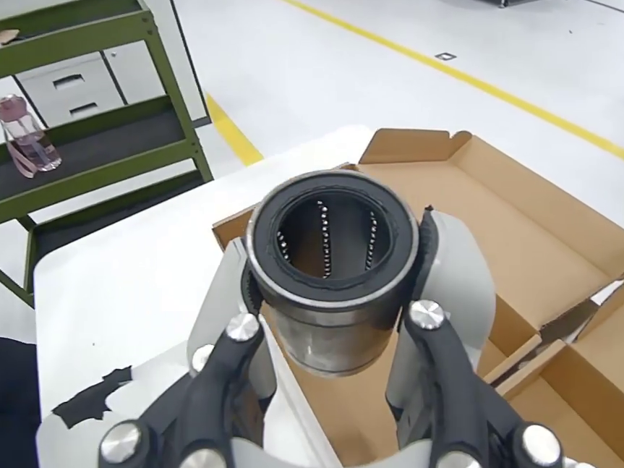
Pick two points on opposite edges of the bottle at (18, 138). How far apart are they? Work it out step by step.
Physical span ~ 10.4 cm
Opposite edges: (7, 146), (40, 125)
Span in pixels = sqrt((40 - 7)**2 + (146 - 125)**2) = 39 px
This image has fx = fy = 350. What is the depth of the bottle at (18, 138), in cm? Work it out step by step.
Depth = focal length * physical span / span in pixels = 350 * 10.4 / 39 = 93.3 cm
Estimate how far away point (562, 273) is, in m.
0.411
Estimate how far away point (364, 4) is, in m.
3.110
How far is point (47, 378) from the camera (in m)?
0.384
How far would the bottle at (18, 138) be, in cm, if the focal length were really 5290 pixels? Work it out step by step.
Depth = focal length * physical span / span in pixels = 5290 * 10.4 / 39 = 1410.7 cm
